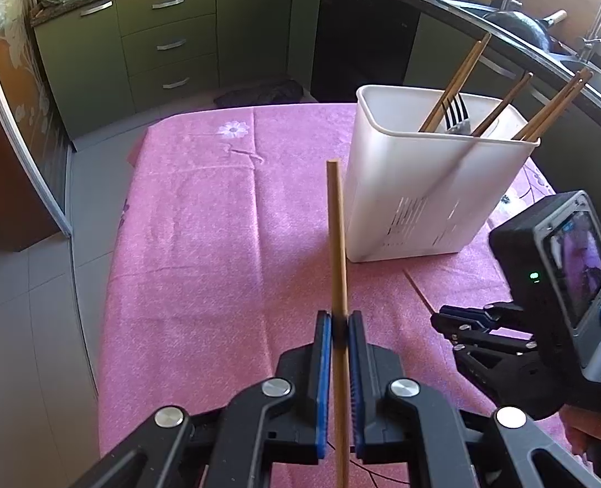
the spot at (x=509, y=208) depth from viewpoint (centimetres): 38.3
the spot at (x=92, y=142) depth from viewpoint (centimetres): 154.2
the spot at (x=572, y=368) depth from viewpoint (centimetres): 11.5
the spot at (x=100, y=310) depth from viewpoint (centimetres): 103.1
the spot at (x=306, y=260) depth from viewpoint (centimetres): 32.8
